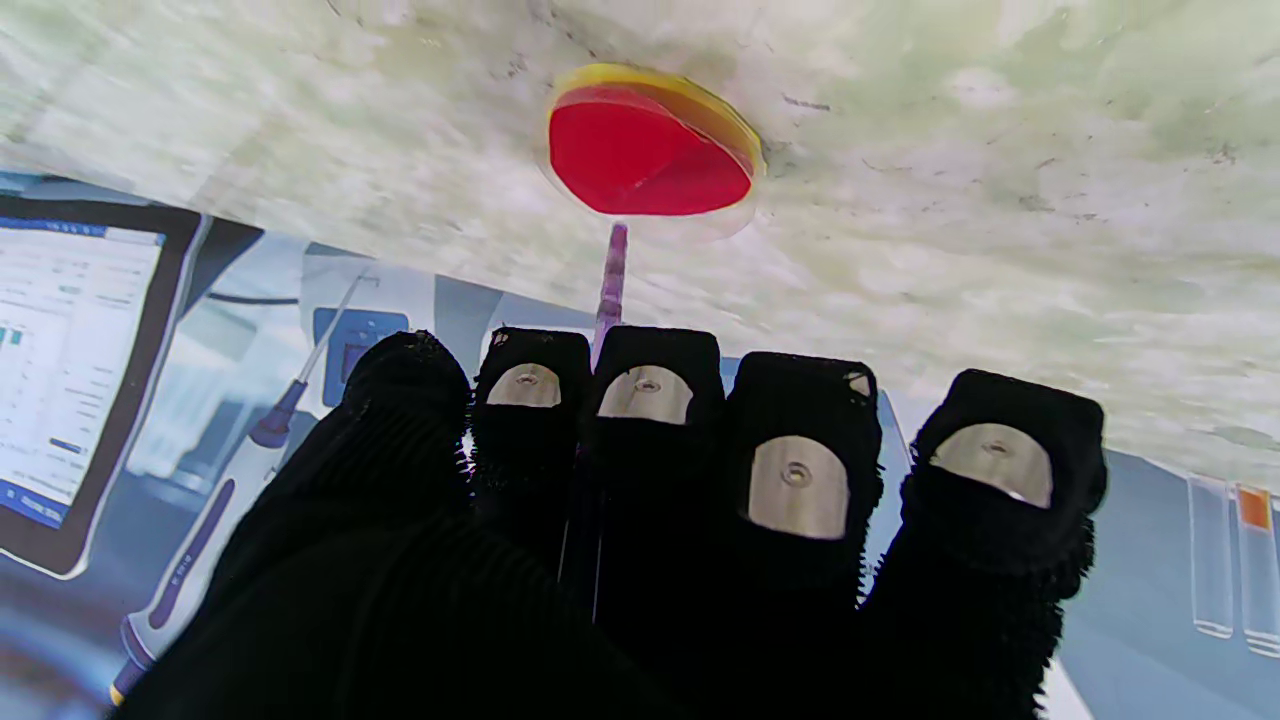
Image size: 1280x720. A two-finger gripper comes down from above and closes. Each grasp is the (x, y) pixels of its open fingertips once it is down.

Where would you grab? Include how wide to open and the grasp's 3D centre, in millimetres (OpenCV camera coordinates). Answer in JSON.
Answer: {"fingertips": [[578, 60], [702, 216]], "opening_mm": 88, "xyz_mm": [6, -77, 204]}

